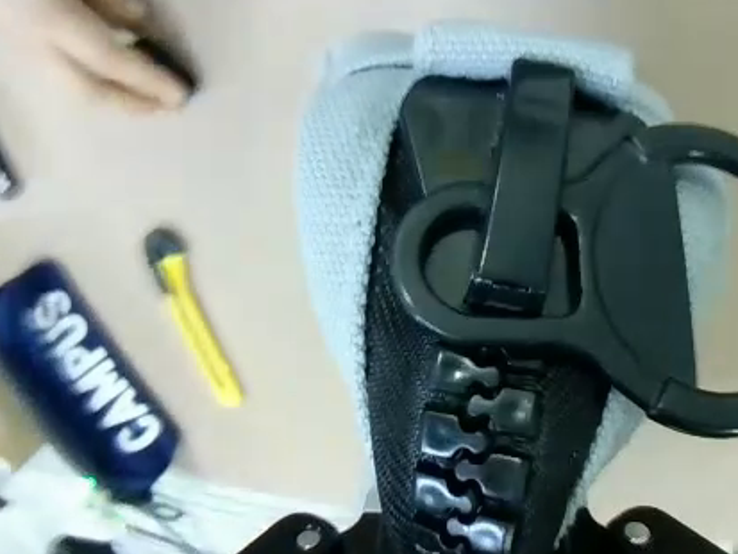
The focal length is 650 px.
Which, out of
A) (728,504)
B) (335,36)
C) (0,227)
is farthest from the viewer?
(0,227)

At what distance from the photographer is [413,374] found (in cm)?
8.2

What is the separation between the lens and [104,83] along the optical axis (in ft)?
1.15

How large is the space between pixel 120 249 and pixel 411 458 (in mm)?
432

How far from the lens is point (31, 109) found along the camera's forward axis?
1.437 feet

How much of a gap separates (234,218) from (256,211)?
0.060 ft

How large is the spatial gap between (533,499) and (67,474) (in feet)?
3.24

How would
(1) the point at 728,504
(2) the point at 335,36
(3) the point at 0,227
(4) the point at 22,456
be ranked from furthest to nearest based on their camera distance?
(4) the point at 22,456 > (3) the point at 0,227 > (1) the point at 728,504 > (2) the point at 335,36

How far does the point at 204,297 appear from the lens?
45.2 cm

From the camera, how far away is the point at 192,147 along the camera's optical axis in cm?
38.9

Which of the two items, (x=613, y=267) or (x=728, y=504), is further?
(x=728, y=504)

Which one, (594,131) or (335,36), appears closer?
(594,131)

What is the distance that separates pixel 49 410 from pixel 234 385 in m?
0.17

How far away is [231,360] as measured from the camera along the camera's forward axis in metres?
0.47

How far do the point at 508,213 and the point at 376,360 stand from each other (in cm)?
2.7

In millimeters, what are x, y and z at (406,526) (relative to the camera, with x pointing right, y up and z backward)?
(5, -34, -84)

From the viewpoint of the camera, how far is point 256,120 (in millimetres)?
360

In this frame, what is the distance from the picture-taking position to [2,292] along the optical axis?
1.561 feet

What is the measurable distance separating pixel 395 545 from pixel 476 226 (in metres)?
0.05

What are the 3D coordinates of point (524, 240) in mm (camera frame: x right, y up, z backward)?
(19, 4, -78)

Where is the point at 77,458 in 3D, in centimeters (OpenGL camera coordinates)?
(-24.8, -15.0, -49.9)

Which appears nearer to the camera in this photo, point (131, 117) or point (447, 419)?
point (447, 419)

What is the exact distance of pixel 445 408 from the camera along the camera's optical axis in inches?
3.15
